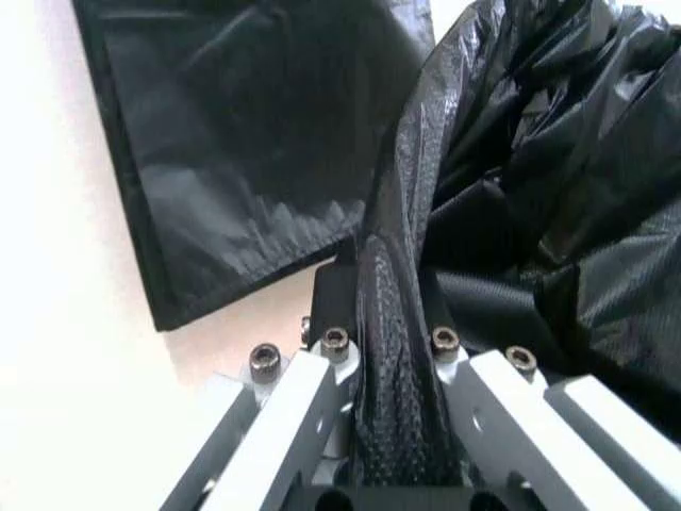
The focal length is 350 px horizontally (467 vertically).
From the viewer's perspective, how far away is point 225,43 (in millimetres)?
252

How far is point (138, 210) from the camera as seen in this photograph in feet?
0.78

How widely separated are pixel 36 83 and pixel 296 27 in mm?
181

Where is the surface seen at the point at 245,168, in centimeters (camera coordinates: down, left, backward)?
(-5.3, 7.4, -27.3)

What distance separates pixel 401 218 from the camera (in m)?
0.11

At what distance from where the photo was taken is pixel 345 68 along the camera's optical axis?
0.988 feet

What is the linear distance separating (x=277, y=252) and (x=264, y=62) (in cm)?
11.4

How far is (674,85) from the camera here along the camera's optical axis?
0.15m

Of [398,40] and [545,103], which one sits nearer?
[545,103]

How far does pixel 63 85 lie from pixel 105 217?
7.2 cm

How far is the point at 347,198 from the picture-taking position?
32.7 centimetres

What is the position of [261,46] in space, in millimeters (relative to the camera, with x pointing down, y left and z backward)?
(-122, 60, -265)

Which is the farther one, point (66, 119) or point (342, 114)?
point (342, 114)

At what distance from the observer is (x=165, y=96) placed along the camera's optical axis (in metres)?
0.24

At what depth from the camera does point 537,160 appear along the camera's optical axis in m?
0.17

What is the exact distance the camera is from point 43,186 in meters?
0.24

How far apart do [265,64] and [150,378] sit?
0.22 meters

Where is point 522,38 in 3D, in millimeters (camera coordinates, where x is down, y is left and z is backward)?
(-70, -79, -147)

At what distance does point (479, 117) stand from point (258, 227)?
18.6cm

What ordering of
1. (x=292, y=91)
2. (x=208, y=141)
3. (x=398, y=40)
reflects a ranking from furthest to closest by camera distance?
(x=398, y=40) → (x=292, y=91) → (x=208, y=141)

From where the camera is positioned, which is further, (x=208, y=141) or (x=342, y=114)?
(x=342, y=114)

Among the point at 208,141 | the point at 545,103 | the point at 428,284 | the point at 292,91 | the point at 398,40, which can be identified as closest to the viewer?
the point at 428,284

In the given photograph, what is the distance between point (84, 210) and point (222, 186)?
3.95 inches
